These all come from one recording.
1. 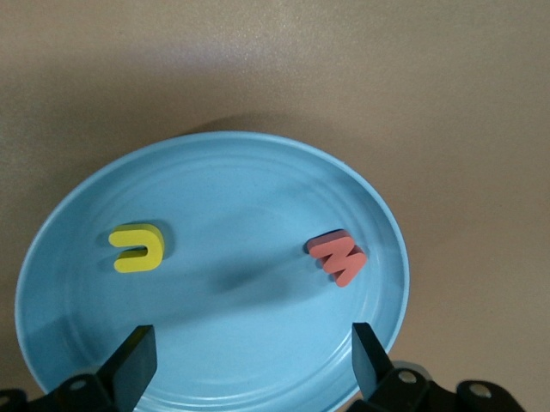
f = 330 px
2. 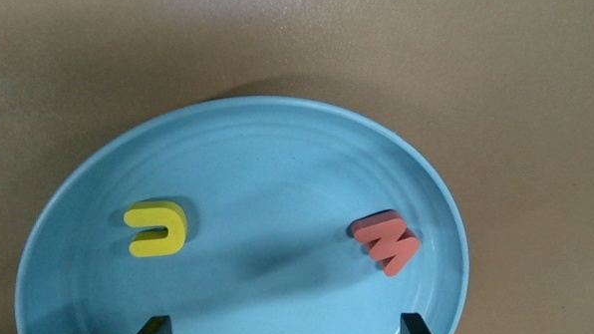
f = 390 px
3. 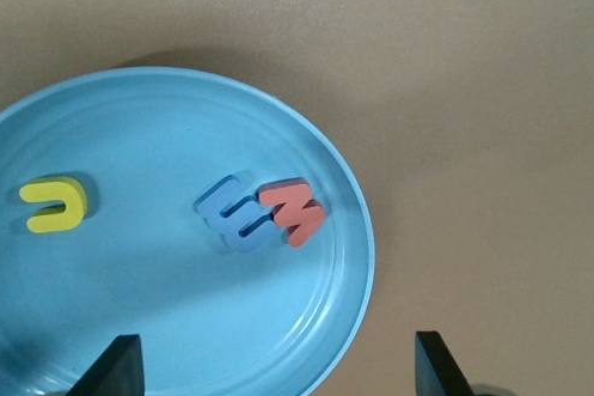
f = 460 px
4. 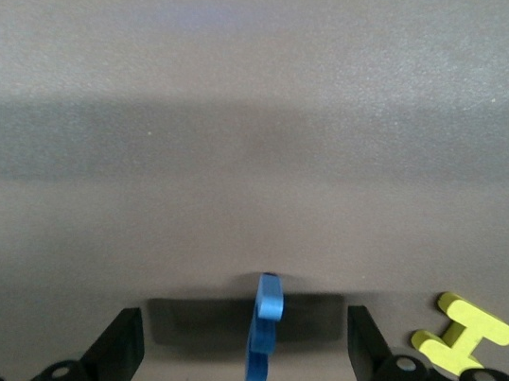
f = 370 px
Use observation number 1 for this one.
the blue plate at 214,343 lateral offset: 3 cm to the left
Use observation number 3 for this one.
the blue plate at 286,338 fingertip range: 10 cm
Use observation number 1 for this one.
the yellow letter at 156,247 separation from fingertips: 6 cm
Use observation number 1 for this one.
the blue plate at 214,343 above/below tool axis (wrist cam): 3 cm down
